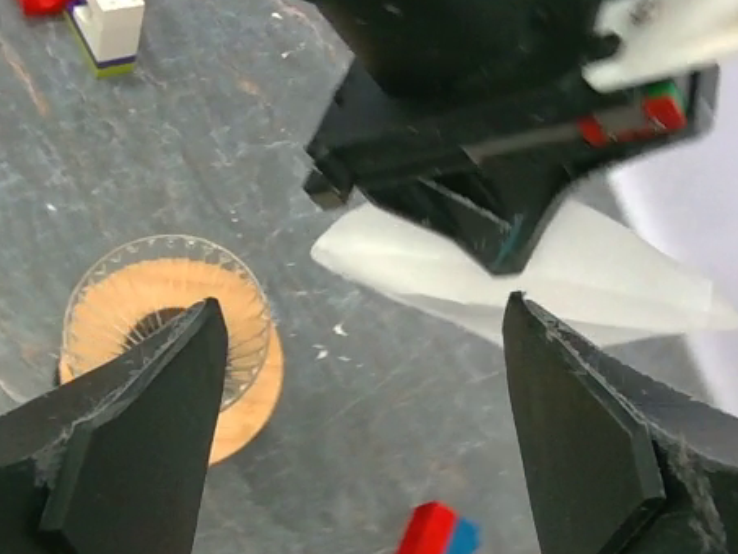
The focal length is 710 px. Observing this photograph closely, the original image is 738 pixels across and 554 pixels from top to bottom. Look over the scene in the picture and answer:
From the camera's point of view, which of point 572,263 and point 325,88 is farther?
point 325,88

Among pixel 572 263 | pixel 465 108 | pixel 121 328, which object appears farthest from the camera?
pixel 121 328

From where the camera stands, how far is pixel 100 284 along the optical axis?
0.390 meters

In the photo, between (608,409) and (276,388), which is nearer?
(608,409)

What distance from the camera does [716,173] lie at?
667 mm

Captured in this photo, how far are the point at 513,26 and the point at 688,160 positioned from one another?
61.8cm

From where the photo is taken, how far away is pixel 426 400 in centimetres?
55.0

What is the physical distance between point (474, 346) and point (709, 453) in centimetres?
52.1

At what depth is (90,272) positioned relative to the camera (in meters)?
0.489

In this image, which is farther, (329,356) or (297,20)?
(297,20)

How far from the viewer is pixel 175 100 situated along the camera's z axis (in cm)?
57.3

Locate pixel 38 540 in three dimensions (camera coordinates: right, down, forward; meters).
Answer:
(-0.031, 0.025, 0.068)

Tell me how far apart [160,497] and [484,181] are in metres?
0.130

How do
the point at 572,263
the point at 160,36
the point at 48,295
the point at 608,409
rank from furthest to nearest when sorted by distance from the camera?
1. the point at 160,36
2. the point at 48,295
3. the point at 572,263
4. the point at 608,409

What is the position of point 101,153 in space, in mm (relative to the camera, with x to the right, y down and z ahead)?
(-202, -93, 528)

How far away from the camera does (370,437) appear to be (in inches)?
20.45

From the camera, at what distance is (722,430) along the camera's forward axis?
0.081 metres

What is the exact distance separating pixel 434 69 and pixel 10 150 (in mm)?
446

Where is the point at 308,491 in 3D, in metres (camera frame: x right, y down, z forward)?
(-0.041, 0.145, 0.487)

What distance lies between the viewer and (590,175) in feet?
0.589

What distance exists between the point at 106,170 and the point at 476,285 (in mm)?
379

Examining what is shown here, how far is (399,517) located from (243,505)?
0.112m

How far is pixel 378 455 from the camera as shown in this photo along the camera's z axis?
51.7 centimetres
